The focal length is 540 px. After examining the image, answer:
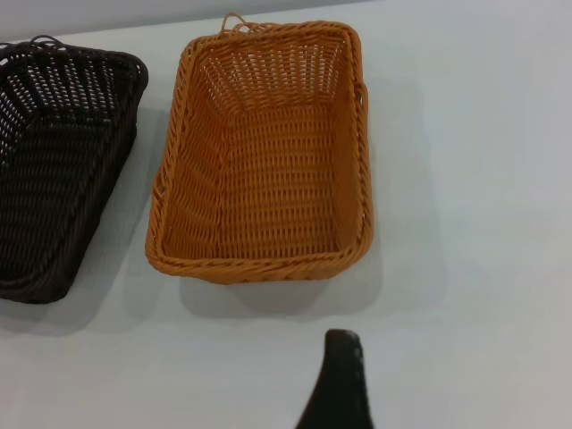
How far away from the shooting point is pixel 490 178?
551 millimetres

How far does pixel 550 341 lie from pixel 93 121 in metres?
0.542

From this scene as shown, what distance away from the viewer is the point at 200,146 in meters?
0.570

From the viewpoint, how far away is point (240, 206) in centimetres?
56.6

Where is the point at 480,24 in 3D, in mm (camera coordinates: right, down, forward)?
(241, -236, 664)

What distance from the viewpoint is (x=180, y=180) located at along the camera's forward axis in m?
0.518

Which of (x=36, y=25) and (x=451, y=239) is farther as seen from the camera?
(x=36, y=25)

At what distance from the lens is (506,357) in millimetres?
459

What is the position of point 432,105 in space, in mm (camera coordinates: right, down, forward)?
(168, -126, 609)

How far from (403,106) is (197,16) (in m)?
0.325

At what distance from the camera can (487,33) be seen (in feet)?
2.148

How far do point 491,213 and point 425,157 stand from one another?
3.52 inches

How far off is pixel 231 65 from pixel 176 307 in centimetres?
26.7

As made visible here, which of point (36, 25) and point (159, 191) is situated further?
point (36, 25)

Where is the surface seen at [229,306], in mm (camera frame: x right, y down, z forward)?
(-49, 83, 517)

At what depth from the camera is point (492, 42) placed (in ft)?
2.120

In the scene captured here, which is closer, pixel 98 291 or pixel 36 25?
pixel 98 291

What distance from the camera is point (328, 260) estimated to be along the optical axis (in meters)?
0.442

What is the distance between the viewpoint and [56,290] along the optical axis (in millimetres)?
530

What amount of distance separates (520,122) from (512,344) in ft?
0.808

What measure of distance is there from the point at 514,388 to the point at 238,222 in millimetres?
292
